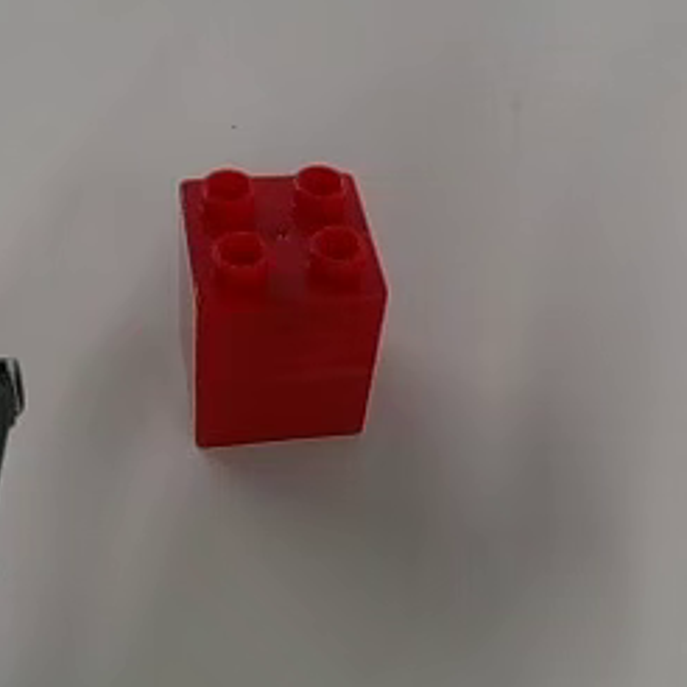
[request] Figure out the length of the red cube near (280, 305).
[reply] 4.7 cm
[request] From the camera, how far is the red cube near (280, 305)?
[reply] 17.4 cm
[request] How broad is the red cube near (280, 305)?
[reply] 3.1 cm
